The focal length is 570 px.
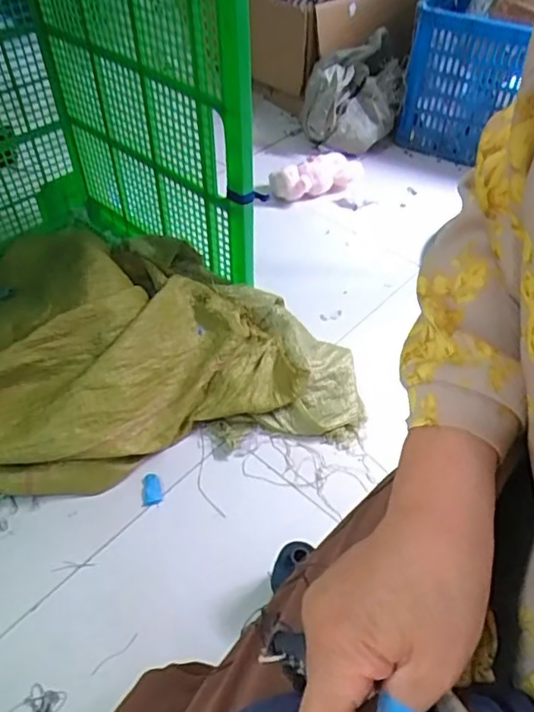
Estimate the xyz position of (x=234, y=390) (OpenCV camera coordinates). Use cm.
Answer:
(-5.7, 5.9, 98.3)

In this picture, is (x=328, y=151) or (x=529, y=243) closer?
(x=529, y=243)

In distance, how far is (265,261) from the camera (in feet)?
4.05

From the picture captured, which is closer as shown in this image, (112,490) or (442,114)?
(112,490)

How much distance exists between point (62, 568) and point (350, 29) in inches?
57.27

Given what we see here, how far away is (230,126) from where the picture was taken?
0.83 metres

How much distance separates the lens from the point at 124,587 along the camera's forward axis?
80.4 cm

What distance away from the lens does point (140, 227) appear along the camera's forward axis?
129.9 centimetres

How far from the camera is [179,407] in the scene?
95.5 cm

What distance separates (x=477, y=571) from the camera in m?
0.25

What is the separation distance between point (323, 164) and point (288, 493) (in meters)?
0.91

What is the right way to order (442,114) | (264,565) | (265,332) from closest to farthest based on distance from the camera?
(264,565), (265,332), (442,114)

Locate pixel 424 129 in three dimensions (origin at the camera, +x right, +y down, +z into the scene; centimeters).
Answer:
(42.9, -61.7, 155.5)

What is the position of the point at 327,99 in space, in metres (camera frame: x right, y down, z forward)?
(0.159, -0.677, 1.509)

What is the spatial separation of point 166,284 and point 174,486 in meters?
0.36

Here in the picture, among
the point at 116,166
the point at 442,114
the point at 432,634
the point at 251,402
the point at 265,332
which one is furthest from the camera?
the point at 442,114

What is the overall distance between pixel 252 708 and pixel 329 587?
0.07 m

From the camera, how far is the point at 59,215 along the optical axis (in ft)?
4.54

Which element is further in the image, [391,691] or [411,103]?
[411,103]

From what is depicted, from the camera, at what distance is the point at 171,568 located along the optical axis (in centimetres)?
82.5

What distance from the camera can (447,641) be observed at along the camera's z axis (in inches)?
9.27

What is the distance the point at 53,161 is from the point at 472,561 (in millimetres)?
1288

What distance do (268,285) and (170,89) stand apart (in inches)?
16.71
